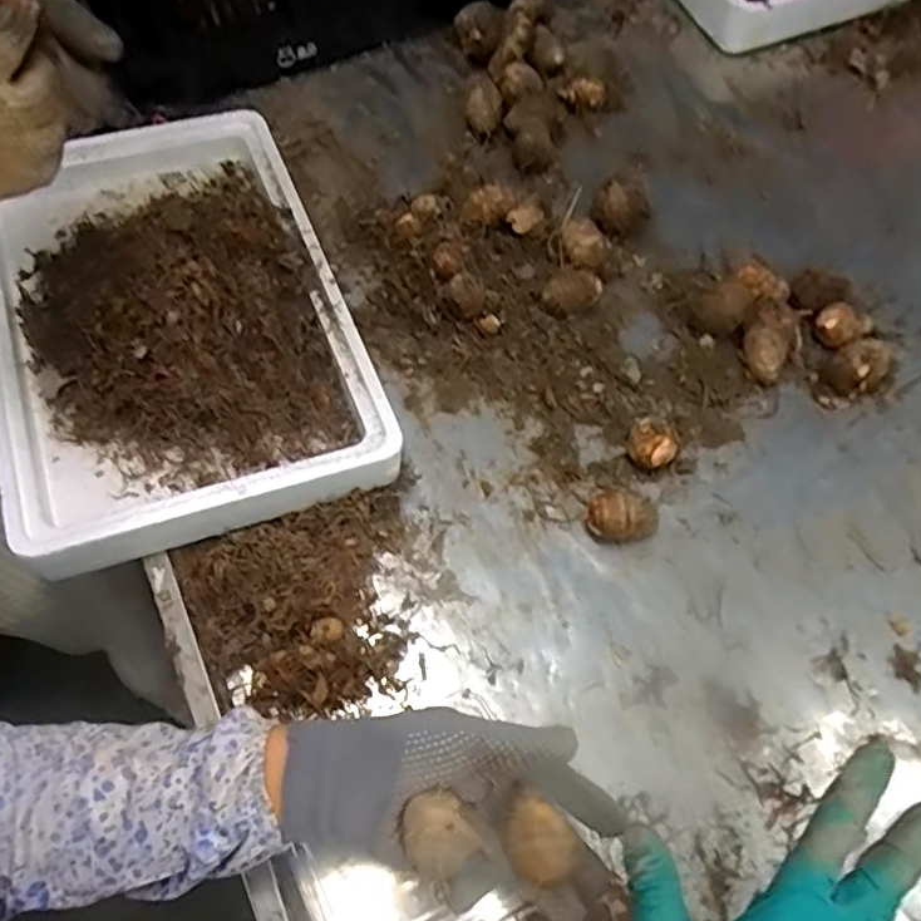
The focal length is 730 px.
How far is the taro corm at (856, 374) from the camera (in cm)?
61.6
